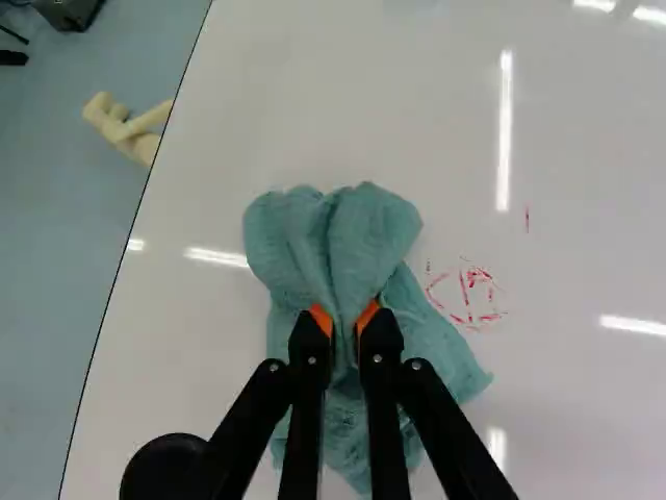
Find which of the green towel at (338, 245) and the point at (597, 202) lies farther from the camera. The point at (597, 202)
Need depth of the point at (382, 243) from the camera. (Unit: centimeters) 18.6cm
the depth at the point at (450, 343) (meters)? 0.198m
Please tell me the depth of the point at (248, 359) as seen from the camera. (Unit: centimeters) 20.2cm
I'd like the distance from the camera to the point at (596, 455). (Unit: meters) 0.181m
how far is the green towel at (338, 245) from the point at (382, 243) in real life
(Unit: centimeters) 3.4cm
